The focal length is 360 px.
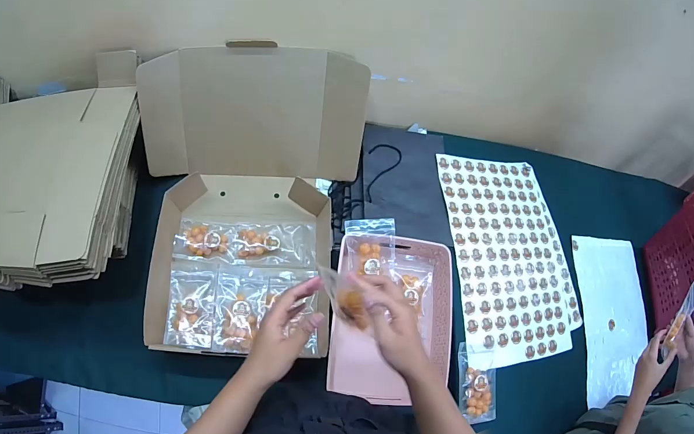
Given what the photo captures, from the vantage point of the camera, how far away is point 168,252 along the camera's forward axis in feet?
2.121

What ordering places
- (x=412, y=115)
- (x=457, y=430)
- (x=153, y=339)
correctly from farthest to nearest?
(x=412, y=115)
(x=153, y=339)
(x=457, y=430)

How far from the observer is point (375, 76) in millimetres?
735

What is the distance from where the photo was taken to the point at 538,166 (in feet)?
3.007

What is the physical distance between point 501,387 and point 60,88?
118.4 centimetres

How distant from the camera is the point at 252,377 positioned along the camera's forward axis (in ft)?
1.259

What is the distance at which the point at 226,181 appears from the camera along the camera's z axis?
77.8cm

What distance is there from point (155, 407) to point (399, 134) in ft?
4.412

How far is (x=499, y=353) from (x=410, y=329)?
0.403 meters

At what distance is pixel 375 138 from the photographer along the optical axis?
0.851 meters

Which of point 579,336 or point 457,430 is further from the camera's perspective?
point 579,336

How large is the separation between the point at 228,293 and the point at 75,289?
1.083 feet

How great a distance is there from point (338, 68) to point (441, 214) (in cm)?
38.4

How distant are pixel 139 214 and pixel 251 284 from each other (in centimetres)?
31.3

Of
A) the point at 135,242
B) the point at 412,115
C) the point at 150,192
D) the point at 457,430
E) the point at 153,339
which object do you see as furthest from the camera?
the point at 412,115

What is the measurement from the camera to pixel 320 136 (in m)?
0.751

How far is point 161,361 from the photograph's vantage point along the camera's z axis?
0.566 metres

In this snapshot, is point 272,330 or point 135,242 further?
point 135,242

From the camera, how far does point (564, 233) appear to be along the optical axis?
867 millimetres

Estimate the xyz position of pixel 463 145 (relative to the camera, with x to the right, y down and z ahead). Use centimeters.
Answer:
(31.0, -19.0, 89.6)

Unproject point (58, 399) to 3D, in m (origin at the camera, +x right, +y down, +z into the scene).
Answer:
(-1.227, 0.790, 1.005)

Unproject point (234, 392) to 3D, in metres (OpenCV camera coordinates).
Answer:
(-0.133, 0.213, 0.379)

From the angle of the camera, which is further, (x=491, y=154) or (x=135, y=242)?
(x=491, y=154)
